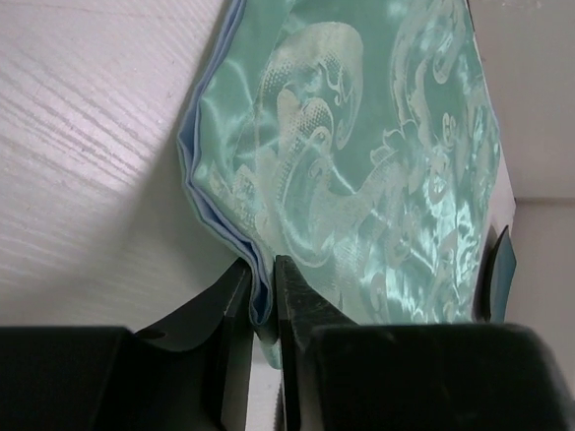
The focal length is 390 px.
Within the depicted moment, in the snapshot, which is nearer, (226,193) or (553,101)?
(226,193)

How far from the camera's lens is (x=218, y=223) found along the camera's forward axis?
0.527 feet

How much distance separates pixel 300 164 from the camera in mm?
214

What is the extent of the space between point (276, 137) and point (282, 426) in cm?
17.3

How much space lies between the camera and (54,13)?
12.0 cm

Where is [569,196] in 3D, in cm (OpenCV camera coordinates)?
(62.5, -4.2, 85.8)

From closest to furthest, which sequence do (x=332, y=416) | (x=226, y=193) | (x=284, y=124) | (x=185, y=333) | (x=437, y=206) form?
(x=332, y=416) < (x=185, y=333) < (x=226, y=193) < (x=284, y=124) < (x=437, y=206)

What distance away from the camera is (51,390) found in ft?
0.098

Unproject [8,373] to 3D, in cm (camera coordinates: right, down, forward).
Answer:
(-2.3, 1.3, 3.1)

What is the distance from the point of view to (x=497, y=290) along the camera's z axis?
673 millimetres

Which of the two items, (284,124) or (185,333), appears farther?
(284,124)

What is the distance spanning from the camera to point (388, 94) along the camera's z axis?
30.1 centimetres

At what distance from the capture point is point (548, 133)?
0.692m

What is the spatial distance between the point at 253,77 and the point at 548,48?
0.542 m

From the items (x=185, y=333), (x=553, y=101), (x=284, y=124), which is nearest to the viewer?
(x=185, y=333)

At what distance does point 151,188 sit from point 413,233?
10.91 inches

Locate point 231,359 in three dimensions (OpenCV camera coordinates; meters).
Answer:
(-0.012, 0.032, 0.085)

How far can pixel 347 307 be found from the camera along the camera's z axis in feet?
0.888

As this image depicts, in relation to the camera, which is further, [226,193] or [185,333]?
[226,193]

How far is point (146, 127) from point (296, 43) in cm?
9.9

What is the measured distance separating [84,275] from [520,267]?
935 mm

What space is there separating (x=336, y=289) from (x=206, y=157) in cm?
14.0

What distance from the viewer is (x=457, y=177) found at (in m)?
0.455
